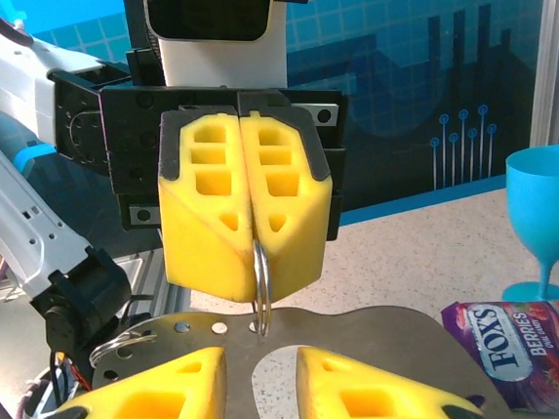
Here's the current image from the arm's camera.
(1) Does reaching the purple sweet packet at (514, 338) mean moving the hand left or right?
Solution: My answer: right.
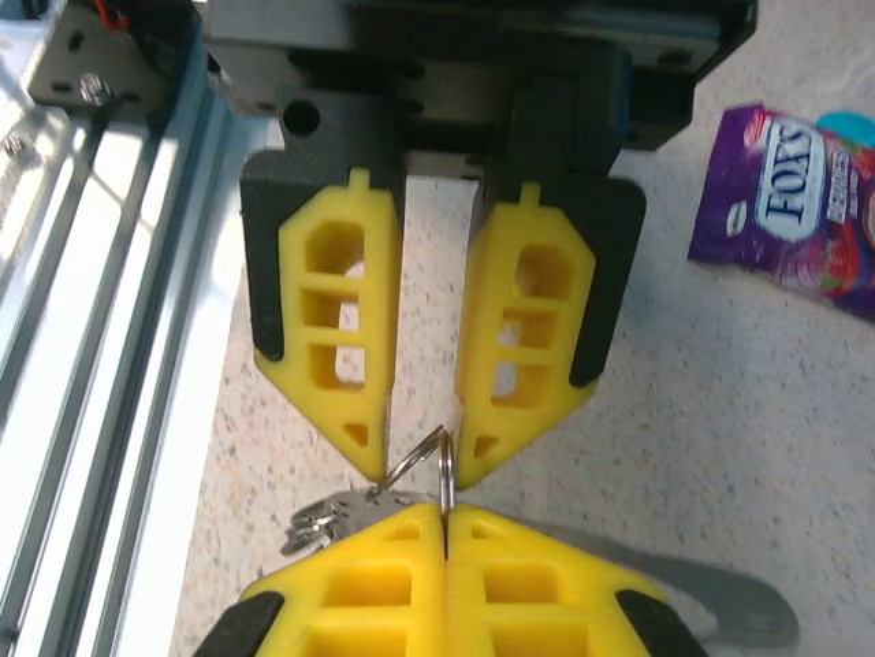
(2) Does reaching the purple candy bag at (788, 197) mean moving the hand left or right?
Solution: My answer: right.
